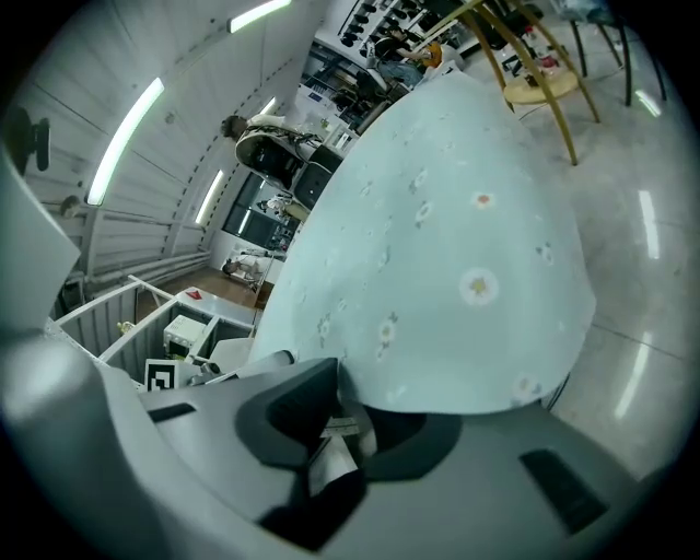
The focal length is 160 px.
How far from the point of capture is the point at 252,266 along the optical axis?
2826mm

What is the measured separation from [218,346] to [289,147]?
4.243 feet

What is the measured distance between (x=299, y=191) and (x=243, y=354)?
1128 millimetres

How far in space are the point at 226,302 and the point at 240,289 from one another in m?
2.462

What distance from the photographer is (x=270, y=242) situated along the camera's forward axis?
15.858ft

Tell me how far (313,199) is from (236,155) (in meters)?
0.603

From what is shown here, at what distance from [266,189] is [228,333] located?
4.595 meters

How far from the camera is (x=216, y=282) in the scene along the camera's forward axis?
3.273 metres

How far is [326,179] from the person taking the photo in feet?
3.405

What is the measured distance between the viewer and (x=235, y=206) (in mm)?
4173

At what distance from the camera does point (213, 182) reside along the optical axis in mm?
2435

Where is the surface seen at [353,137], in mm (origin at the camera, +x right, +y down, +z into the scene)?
(36, -1395, 1341)

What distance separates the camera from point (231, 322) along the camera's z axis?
1.268 metres

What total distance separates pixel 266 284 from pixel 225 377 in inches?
96.29

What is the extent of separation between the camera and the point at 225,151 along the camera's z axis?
251.9 centimetres

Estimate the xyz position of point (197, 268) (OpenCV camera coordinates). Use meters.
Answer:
(-3.829, -0.228, 3.243)

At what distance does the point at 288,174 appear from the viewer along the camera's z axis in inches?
40.24

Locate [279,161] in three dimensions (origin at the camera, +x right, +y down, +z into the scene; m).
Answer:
(-0.480, -0.789, 0.928)
